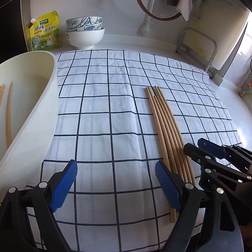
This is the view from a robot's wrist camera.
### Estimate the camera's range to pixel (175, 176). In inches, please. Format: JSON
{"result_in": 3.4}

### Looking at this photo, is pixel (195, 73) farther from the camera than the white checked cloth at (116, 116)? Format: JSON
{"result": true}

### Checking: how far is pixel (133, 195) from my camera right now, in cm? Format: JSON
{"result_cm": 12.1}

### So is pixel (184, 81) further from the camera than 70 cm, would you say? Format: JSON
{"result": false}

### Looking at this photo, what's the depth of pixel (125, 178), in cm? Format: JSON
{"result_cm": 13.2}

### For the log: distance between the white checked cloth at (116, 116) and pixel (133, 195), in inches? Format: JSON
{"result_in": 4.5}

